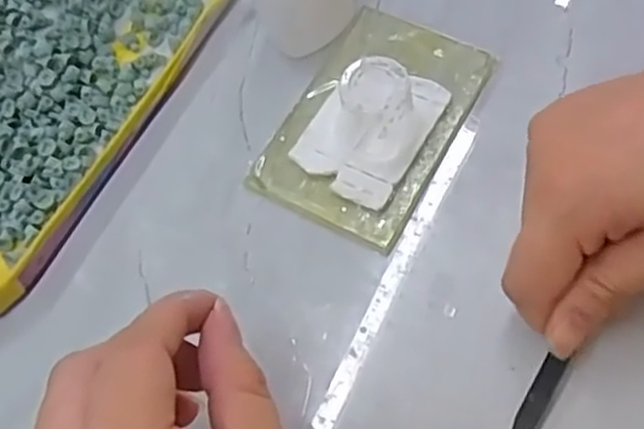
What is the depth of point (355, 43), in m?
0.31
